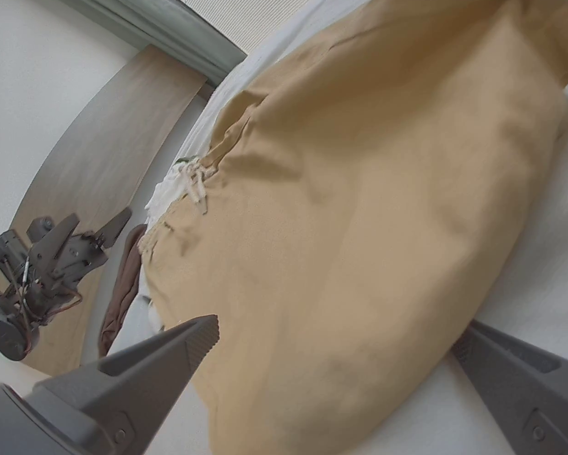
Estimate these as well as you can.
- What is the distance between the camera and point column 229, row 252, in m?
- 0.216 m
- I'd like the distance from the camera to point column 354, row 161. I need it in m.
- 0.120 m
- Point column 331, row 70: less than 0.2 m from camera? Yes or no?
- yes
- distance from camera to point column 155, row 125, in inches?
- 39.0 in
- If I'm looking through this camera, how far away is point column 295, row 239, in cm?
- 15.1 cm
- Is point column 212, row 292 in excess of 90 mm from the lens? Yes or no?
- yes
